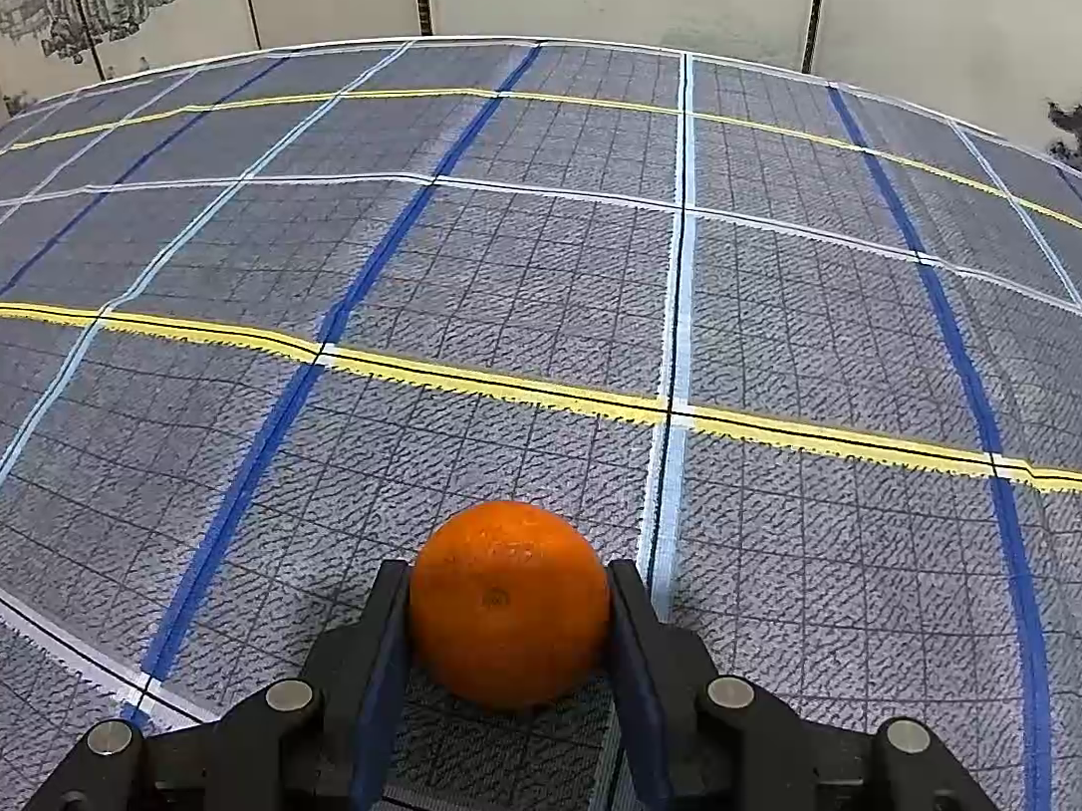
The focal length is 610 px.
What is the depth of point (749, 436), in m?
0.152
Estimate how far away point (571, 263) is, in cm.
20.2
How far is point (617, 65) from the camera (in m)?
0.344
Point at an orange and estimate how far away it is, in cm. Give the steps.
Pixel: (505, 587)
Edge pixels: (409, 605), (609, 605)
Apparent size = 609 − 409 = 200 px
Physical size ≈ 3.5 cm
Depth = focal length × physical size ÷ apparent size = 610 × 3.5 ÷ 200 = 10.7 cm
